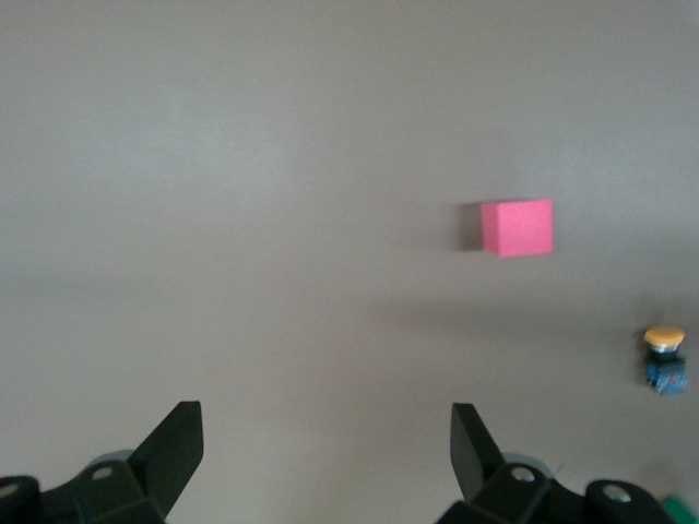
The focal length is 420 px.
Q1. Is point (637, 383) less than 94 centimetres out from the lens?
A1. Yes

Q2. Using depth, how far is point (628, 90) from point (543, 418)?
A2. Roughly 42.6 centimetres

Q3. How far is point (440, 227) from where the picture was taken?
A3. Roughly 52.3 centimetres

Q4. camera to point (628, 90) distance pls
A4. Roughly 49.4 centimetres

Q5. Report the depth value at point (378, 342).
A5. Roughly 55.0 centimetres

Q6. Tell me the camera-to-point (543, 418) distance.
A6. Roughly 57.0 centimetres

